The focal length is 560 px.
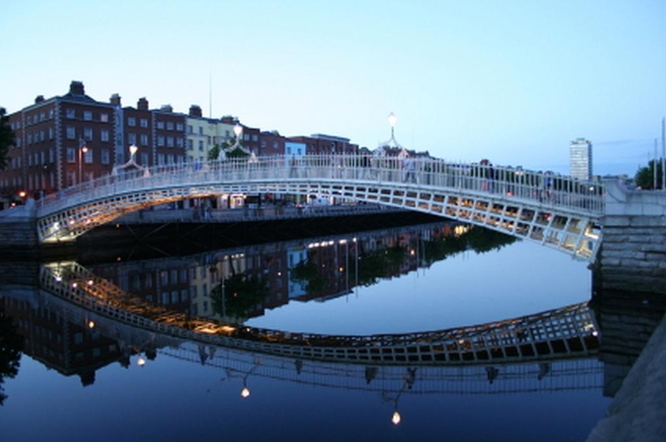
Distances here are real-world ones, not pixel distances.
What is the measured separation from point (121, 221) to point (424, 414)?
27135 mm

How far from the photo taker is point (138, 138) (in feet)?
153

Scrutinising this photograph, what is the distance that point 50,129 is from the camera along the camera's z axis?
41938 mm

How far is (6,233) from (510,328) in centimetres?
2439

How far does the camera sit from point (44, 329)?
13602 millimetres

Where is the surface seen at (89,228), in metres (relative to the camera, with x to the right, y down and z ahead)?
(-12.09, 0.35, 27.91)

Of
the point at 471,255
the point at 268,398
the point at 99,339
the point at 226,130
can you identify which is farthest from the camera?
the point at 226,130

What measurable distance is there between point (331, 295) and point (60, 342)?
8206 millimetres

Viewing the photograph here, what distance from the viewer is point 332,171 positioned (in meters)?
18.2

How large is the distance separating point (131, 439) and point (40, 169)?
4161 cm

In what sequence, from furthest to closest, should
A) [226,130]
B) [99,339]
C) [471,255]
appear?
[226,130] > [471,255] > [99,339]

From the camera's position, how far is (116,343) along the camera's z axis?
39.9ft

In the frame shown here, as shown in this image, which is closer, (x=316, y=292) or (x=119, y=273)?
(x=316, y=292)

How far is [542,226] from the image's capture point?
15180 mm

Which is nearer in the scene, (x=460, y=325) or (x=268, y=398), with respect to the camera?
(x=268, y=398)

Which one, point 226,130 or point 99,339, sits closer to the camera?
point 99,339

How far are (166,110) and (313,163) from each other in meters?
34.8

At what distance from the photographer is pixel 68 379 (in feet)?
33.0

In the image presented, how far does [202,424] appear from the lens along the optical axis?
308 inches

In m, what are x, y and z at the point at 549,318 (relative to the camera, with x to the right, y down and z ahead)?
(5.26, 2.36, 13.63)

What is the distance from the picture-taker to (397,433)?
738 cm

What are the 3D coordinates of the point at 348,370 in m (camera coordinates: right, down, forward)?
(0.26, 2.59, 9.75)

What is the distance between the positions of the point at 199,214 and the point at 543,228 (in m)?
24.1
